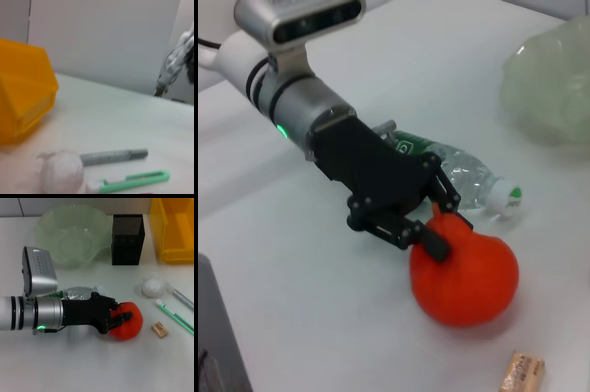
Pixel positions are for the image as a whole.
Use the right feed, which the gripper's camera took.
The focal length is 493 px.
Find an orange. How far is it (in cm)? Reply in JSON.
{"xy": [466, 280], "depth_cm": 32.8}
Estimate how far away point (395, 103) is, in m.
0.680
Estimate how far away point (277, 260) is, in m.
0.507
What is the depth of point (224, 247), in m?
0.543
